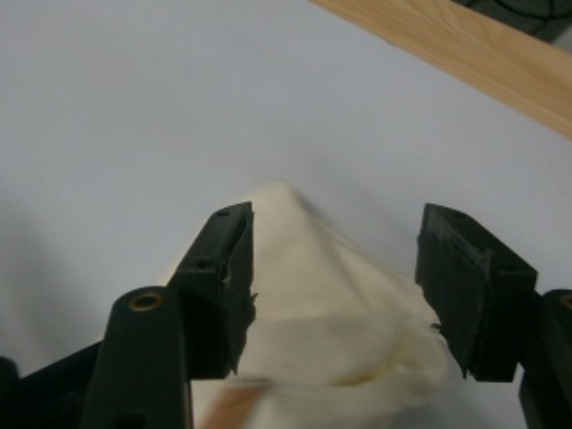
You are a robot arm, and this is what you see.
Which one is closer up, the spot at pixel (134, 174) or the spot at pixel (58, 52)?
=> The spot at pixel (134, 174), by the look of it.
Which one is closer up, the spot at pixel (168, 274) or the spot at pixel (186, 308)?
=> The spot at pixel (186, 308), by the look of it.
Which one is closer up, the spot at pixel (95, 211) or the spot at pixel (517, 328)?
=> The spot at pixel (517, 328), by the look of it.
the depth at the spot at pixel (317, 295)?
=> Roughly 18 cm.
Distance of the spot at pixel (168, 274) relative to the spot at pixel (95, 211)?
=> Estimated: 6 cm.
